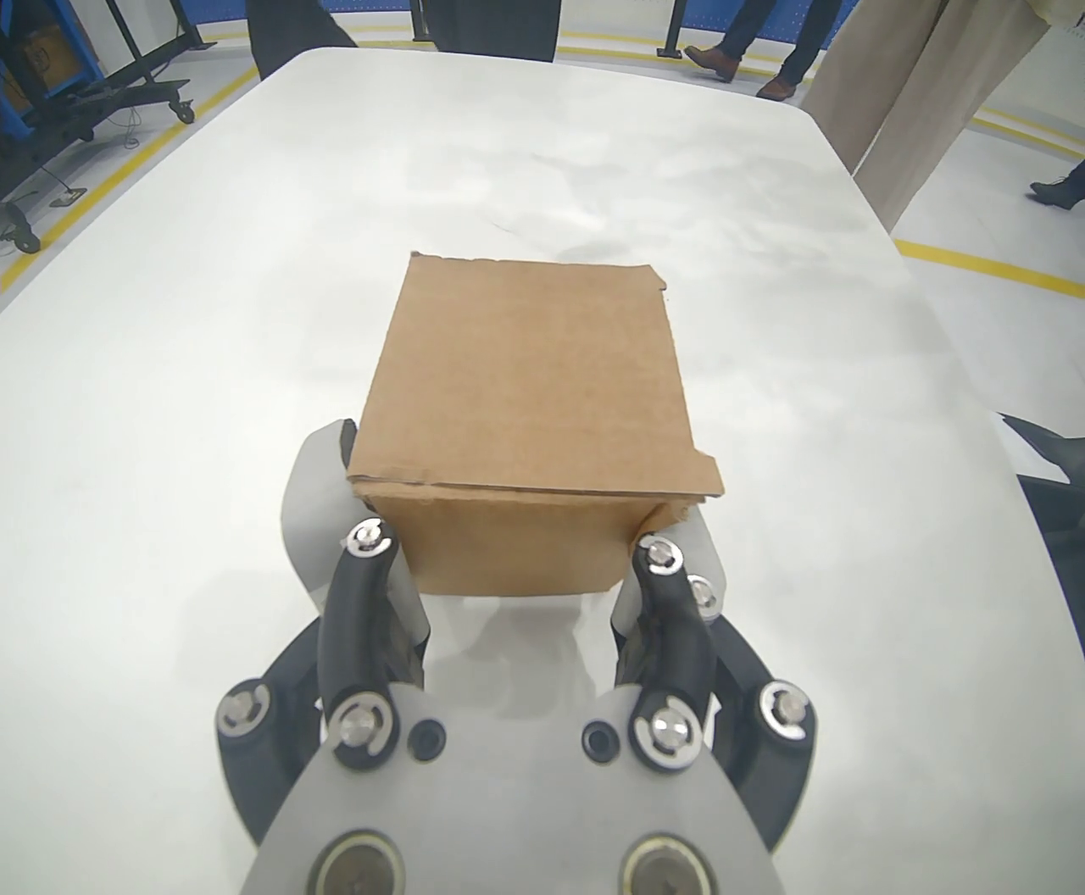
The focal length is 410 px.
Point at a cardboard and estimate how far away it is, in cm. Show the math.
Pixel: (525, 436)
Opposite edges: (360, 420), (691, 437)
Size in pixels = √((691 − 360)² + (437 − 420)²) = 331 px
Physical size ≈ 7.6 cm
Distance from the camera = focal length × physical size / size in pixels = 410 × 7.6 / 331 = 9.4 cm
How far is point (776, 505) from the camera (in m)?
0.178
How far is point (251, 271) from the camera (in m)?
0.237
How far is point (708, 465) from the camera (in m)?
0.089
